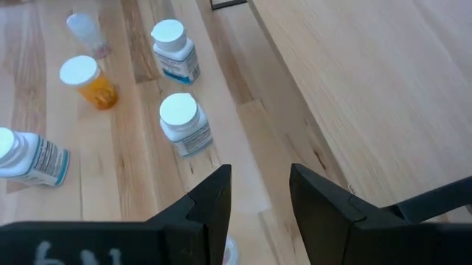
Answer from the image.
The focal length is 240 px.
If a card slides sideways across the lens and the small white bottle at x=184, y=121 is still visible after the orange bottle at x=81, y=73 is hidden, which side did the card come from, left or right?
left
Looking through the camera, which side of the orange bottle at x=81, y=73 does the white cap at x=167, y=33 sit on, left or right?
right
